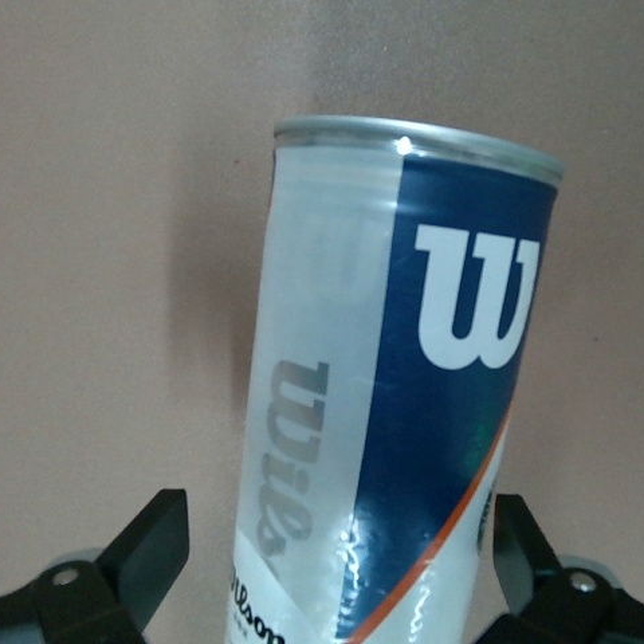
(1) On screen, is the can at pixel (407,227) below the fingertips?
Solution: No.
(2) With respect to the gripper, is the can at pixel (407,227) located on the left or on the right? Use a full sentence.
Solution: To center on the can at pixel (407,227), the arm must translate right.
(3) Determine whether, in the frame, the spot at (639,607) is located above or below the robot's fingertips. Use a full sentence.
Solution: The spot at (639,607) appears below the robot's fingertips in the frame.
